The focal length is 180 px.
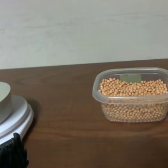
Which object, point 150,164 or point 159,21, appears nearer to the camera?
point 150,164

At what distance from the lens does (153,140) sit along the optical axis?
293mm

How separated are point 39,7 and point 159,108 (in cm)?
47.0

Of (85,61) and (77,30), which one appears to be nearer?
(77,30)

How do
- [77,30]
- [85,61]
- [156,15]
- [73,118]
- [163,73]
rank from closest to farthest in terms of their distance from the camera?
[163,73], [73,118], [156,15], [77,30], [85,61]

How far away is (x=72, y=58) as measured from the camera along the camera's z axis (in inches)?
24.99

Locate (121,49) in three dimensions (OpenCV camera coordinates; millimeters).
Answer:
(128, -118, 588)

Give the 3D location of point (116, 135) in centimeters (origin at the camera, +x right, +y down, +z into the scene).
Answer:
(6.0, 9.5, 32.1)

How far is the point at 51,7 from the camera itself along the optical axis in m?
0.563

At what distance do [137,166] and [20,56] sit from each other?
0.555 m

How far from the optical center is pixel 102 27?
0.563 metres

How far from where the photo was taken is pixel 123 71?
0.385 metres

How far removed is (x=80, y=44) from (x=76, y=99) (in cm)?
23.4

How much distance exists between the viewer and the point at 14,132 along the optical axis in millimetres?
323

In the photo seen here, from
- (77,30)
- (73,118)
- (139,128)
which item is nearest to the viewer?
(139,128)

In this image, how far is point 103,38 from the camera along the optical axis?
0.580 metres

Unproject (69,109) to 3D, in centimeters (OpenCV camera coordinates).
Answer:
(-3.1, 6.0, 41.7)

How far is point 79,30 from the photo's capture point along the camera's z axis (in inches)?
22.89

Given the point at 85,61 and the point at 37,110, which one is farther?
the point at 85,61

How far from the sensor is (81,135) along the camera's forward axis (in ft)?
1.106

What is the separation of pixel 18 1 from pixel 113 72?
1.299ft

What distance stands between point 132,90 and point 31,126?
0.226 metres

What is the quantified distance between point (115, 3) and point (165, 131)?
0.399m
